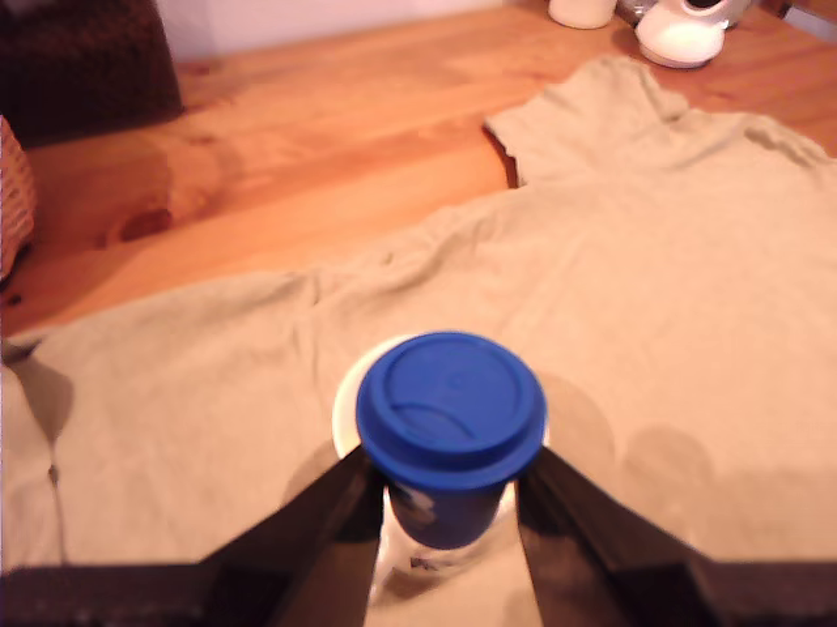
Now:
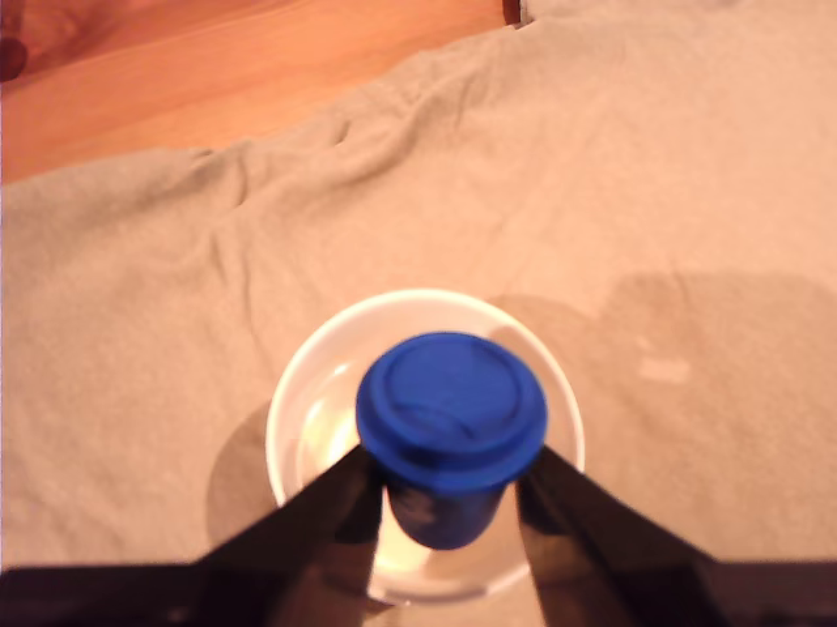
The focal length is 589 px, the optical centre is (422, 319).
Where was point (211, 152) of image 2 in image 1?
[295, 273]
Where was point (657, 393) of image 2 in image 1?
[635, 443]
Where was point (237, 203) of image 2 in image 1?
[312, 305]
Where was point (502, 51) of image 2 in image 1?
[504, 204]
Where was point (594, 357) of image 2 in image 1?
[582, 415]
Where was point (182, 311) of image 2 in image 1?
[268, 379]
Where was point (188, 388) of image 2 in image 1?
[270, 432]
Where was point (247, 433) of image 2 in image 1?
[311, 464]
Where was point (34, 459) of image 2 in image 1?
[157, 479]
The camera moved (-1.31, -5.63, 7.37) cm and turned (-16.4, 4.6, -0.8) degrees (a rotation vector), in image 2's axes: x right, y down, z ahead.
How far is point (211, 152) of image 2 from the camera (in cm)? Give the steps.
Match in image 1: (295, 273)
Lens distortion: small
With the camera's turn undone = (295, 273) rotated by (16.4, -4.6, 0.8) degrees = (236, 89)
Shift in y = 89 - 152 = -63 px
Pixels from centre = 89 - 319 = -230 px
Depth = (focal length · move down - pixels from centre · move ahead) / shift = (589 · (-5.63) - (-230) · 7.37) / (-63) = (-3316.07 - (-1695.1)) / (-63) = -1620.97 / (-63) = 25.7 cm
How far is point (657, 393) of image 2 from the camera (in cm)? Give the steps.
Match in image 1: (635, 443)
Lens distortion: small
With the camera's turn undone = (635, 443) rotated by (16.4, -4.6, 0.8) degrees = (579, 274)
Shift in y = 274 - 393 = -119 px
Pixels from centre = 274 - 319 = -45 px
Depth = (focal length · move down - pixels from centre · move ahead) / shift = (589 · (-5.63) - (-45) · 7.37) / (-119) = (-3316.07 - (-331.65)) / (-119) = -2984.42 / (-119) = 25.1 cm
